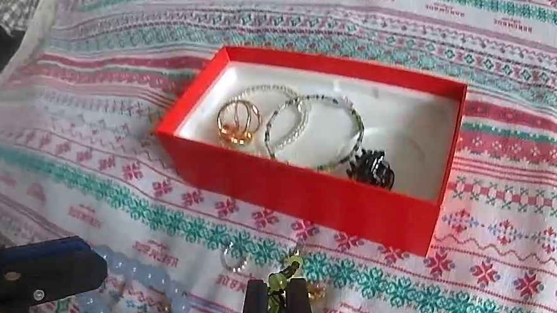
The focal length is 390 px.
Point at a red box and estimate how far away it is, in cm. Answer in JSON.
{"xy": [399, 220], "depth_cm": 19.4}
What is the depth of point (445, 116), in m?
0.217
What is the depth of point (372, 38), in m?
0.310
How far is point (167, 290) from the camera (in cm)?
23.6
